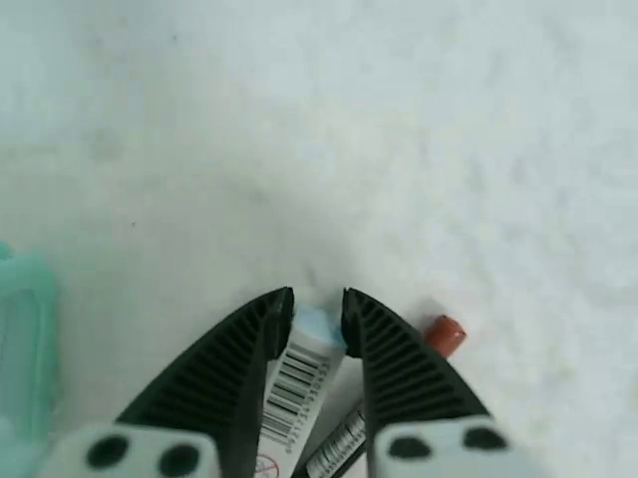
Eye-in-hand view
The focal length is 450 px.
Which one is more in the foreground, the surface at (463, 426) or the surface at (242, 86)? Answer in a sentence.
Measured from the camera, the closer of the surface at (463, 426) and the surface at (242, 86) is the surface at (463, 426).
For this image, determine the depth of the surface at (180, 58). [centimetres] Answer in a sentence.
The range from the camera to the surface at (180, 58) is 14.0 cm.
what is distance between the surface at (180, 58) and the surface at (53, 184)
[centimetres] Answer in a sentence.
From the surface at (180, 58) to the surface at (53, 184) it is 6.1 cm.
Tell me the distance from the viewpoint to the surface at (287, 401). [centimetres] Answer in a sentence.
Measured from the camera, the surface at (287, 401) is 13.3 cm away.
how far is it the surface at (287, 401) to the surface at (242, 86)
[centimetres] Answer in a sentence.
Between the surface at (287, 401) and the surface at (242, 86), the distance is 9.7 cm.
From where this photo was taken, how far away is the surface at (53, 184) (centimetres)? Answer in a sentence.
In this image, the depth of the surface at (53, 184) is roughly 15.1 cm.
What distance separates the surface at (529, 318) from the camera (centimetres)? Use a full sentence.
The distance from the camera to the surface at (529, 318) comes out to 14.5 cm.
